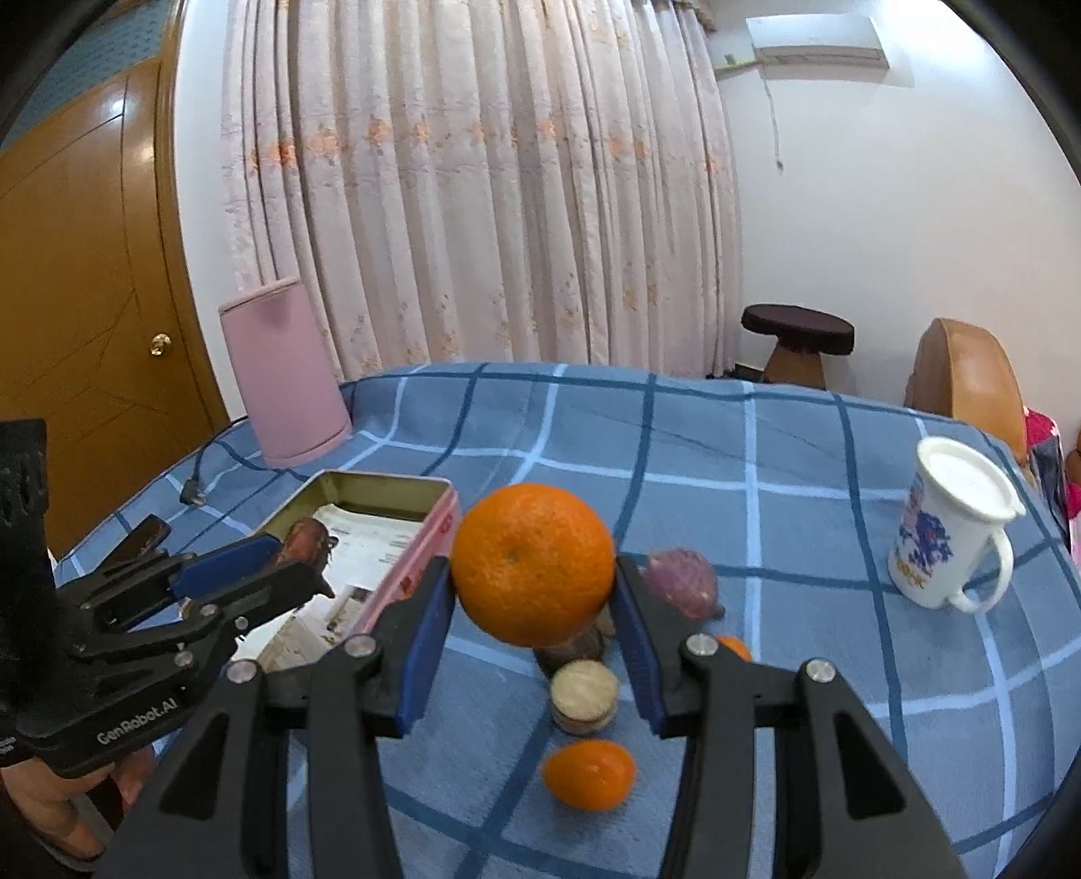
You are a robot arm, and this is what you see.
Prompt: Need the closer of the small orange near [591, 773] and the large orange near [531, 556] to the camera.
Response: the large orange

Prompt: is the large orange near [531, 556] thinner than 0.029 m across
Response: no

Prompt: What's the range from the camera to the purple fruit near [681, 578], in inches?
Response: 8.0 in

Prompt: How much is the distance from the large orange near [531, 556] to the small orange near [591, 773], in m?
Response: 0.113 m

